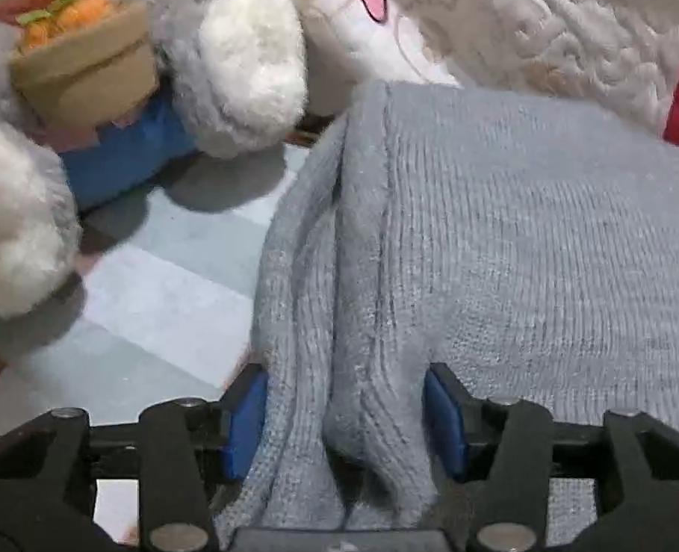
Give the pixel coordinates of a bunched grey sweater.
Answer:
(543, 264)

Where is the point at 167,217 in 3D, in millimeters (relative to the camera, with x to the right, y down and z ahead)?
(-130, -44, 410)

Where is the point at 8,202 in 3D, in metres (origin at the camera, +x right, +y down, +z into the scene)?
(-0.166, -0.035, 0.244)

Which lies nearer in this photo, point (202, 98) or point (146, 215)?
point (202, 98)

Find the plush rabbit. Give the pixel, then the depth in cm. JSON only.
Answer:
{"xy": [57, 33], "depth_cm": 25.0}

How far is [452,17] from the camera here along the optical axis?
0.373 meters

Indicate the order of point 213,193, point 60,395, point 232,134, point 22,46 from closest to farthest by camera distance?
1. point 22,46
2. point 60,395
3. point 232,134
4. point 213,193

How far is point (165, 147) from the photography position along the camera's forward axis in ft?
1.226

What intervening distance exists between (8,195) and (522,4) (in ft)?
1.133

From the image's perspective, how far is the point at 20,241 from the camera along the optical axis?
262 mm

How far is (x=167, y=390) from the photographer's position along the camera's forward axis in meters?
0.322

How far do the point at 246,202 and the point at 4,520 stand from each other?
383 millimetres

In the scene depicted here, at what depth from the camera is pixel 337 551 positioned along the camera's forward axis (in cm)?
6.2

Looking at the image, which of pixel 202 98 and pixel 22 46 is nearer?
pixel 22 46

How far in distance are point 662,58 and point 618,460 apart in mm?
348

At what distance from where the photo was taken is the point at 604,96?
0.356 metres

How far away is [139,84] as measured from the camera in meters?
0.289

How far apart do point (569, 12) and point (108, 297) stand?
1.222 feet

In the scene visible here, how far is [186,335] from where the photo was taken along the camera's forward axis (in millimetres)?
349
